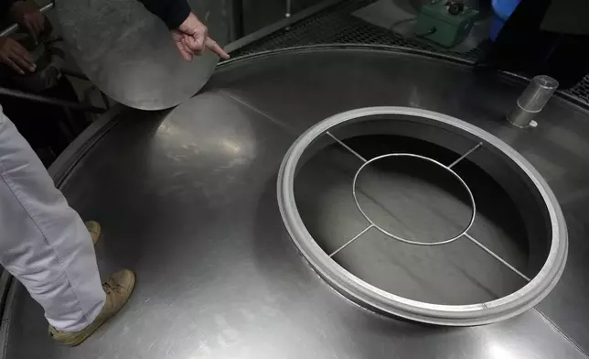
The distance from the spot at pixel 166,217 to the beige work boot seen at 110,309 is 1.0 feet.
The distance from the spot at pixel 334,193 to the spot at pixel 498,117 is 2.1 feet.
Of the pair the beige work boot seen at 110,309 and the spot at pixel 334,193, the one farther out is the spot at pixel 334,193.
The depth of the spot at pixel 498,117 is 6.6 feet.
From where the picture was taken, the spot at pixel 166,217 is about 5.3 feet away.
The depth at the spot at pixel 221,168 is 5.7 feet.
